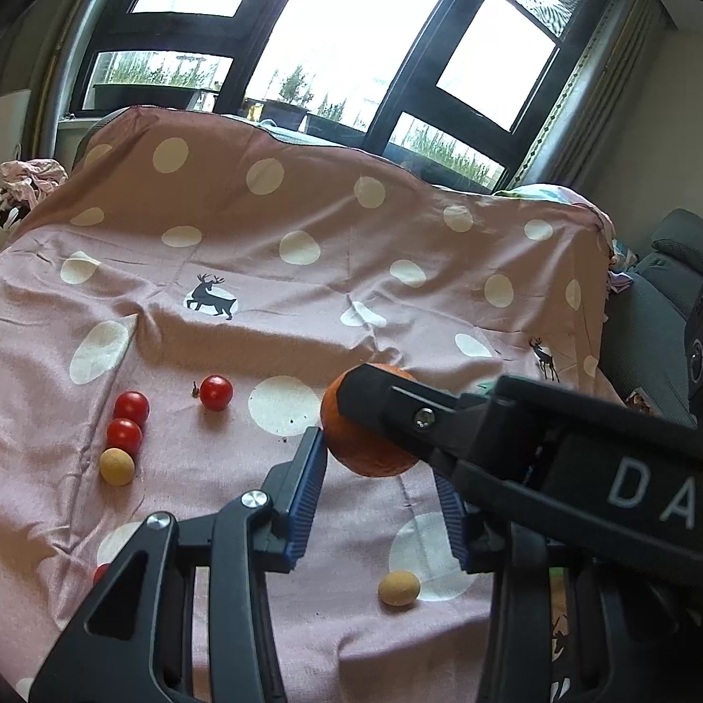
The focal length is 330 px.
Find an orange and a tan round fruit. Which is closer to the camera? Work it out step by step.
Orange: at (370, 455), depth ≈ 10.1 cm
Tan round fruit: at (117, 464), depth ≈ 15.3 cm
Compare the depths: 10.1 < 15.3
Answer: orange
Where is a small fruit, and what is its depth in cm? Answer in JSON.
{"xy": [132, 406], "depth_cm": 19.0}
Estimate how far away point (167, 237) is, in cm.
40.9
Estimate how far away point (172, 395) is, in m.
0.237
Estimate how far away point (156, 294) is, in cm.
28.1
